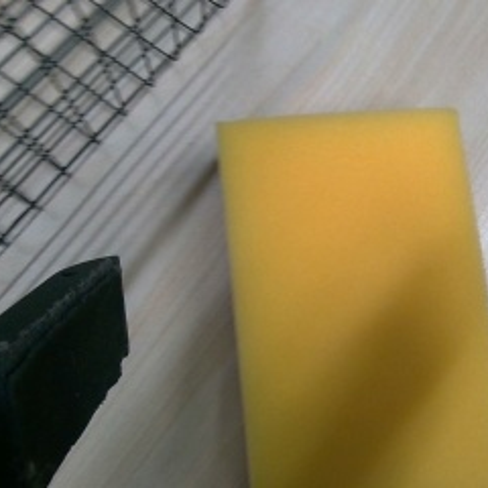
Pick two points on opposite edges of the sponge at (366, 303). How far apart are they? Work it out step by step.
True size ≈ 6.6 cm
Endpoints: (236, 316), (485, 292)
Apparent size = √((485 − 236)² + (316 − 292)²) = 250 px
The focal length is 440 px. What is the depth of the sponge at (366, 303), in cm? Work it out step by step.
Depth = focal length × true size / apparent size = 440 × 6.6 / 250 = 11.6 cm
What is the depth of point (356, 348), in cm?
11.1
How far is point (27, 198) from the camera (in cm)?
13.5
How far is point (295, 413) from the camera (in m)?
0.107
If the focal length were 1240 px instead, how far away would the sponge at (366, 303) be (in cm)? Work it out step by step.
Depth = focal length × true size / apparent size = 1240 × 6.6 / 250 = 32.7 cm
